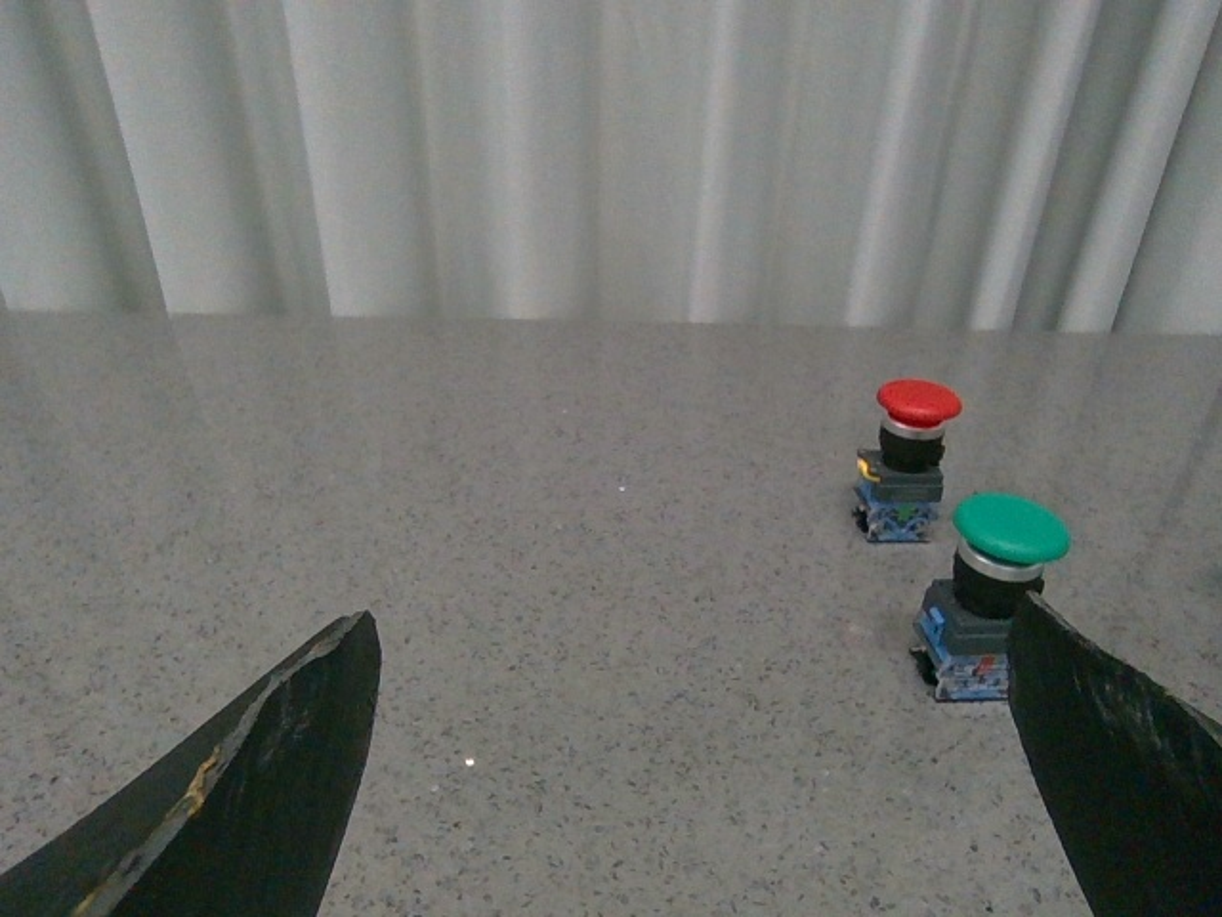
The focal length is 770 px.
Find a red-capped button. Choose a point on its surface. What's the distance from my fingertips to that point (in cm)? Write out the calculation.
Where the fingertips would meet: pixel (687, 608), depth ≈ 10.2 cm
Red-capped button: pixel (919, 402), depth ≈ 35.6 cm
Forward = object depth - fingertip depth = 35.6 - 10.2 = 25.4 cm
Right of the fingertips ≈ 13.5 cm
Down from the fingertips ≈ -5.0 cm
Distance = √(forward² + right² + down²) = √(25.4² + 13.5² + (-5.0)²) = 29.2 cm
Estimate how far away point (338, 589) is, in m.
0.35
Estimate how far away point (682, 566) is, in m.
0.37
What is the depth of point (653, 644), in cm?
32.0
